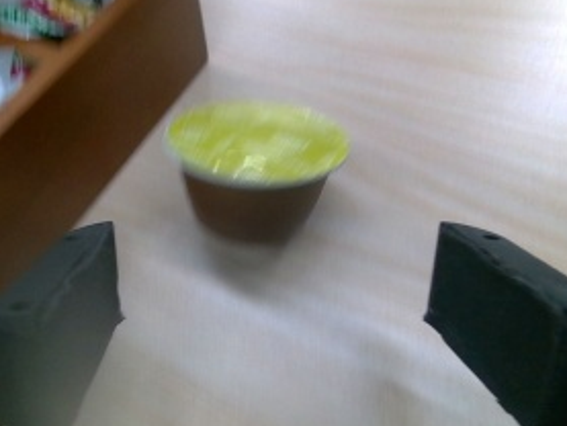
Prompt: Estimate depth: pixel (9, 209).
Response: Approximately 4.9 in.

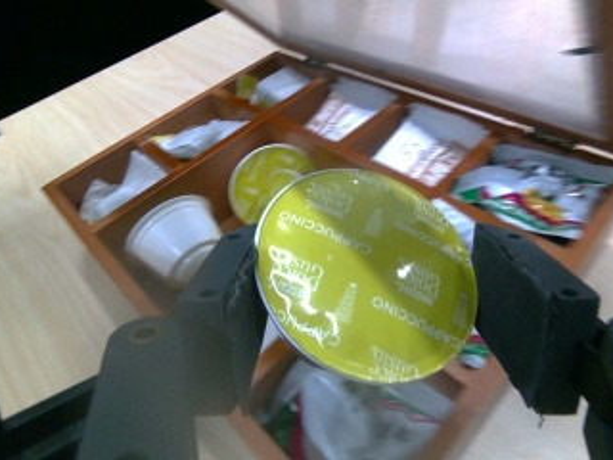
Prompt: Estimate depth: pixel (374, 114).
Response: Approximately 10.2 in.

